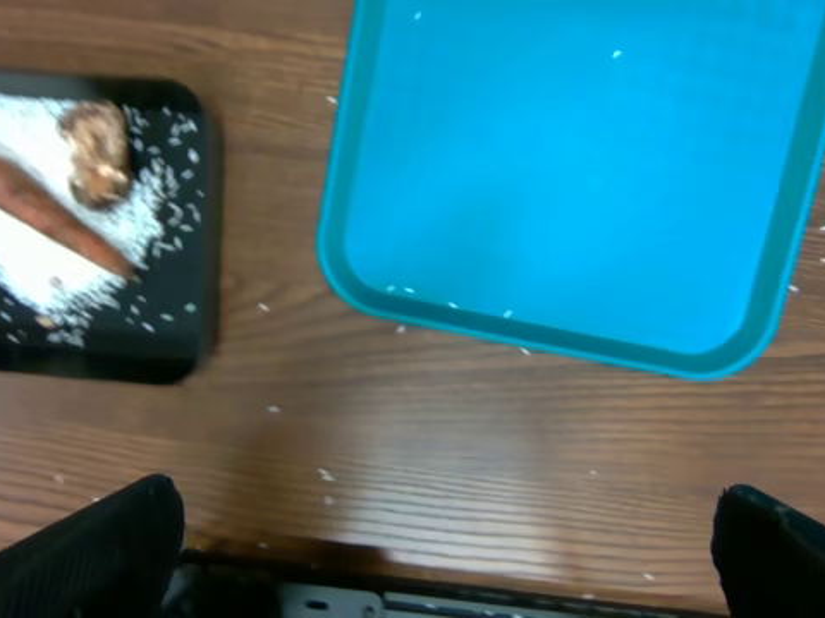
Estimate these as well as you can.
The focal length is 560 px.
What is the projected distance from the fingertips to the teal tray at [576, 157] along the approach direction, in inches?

About 11.8 in along the axis.

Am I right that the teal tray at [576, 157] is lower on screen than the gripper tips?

No.

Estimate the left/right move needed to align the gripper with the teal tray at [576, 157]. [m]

Something like 0.082 m to the right.

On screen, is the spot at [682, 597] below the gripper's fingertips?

Yes.

